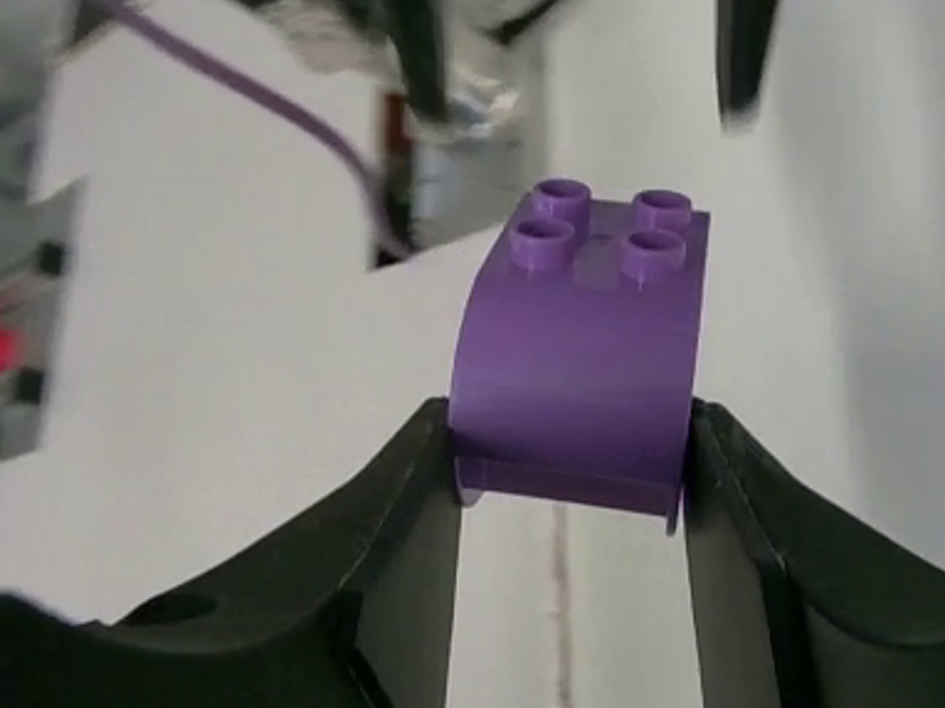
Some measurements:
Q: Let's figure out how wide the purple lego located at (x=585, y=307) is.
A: That'd be about 3.2 centimeters.
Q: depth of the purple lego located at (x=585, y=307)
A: I'd estimate 13.3 centimeters.
